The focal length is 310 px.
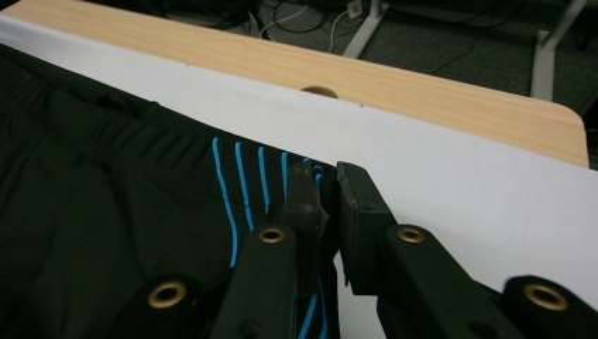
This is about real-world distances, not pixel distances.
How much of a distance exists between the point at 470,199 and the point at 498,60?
138.2cm

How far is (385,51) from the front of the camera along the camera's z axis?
136.9 centimetres

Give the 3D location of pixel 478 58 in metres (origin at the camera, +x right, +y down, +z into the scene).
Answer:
(0.774, -0.472, 1.306)

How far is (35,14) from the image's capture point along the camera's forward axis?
1.558 ft

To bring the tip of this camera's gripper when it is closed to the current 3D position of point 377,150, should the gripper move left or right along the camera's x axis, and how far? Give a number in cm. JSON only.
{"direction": "right", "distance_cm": 5.6}

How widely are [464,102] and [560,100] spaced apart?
1168 mm

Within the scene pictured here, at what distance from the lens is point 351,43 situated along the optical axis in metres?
1.37

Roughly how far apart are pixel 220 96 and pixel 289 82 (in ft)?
0.27

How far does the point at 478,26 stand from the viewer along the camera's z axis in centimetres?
143.6

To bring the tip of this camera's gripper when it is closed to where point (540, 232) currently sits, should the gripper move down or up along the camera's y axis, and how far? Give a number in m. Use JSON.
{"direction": "down", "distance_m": 0.037}

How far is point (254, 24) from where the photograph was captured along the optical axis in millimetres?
1554

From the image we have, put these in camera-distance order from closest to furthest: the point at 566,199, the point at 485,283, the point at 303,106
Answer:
the point at 485,283
the point at 566,199
the point at 303,106

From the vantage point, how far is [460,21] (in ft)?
4.80

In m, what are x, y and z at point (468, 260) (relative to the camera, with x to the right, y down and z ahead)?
(0.111, 0.060, 0.199)

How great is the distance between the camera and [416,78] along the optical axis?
337 mm

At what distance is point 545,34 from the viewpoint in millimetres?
1317

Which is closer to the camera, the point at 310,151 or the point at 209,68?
the point at 310,151

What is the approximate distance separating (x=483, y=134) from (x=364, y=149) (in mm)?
123

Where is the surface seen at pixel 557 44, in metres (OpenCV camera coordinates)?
(1.125, -0.539, 1.321)

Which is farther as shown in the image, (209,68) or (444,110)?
(209,68)

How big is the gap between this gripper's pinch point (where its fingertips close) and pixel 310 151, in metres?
0.15

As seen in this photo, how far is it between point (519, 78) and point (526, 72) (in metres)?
0.05

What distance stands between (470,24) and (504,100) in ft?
4.70

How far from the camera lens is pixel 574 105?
3.673 ft

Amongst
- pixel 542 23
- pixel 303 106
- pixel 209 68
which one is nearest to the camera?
pixel 303 106

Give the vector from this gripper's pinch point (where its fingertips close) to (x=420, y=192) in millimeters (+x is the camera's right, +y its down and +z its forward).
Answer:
(83, 11, 116)

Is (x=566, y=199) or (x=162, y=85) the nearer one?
(x=566, y=199)
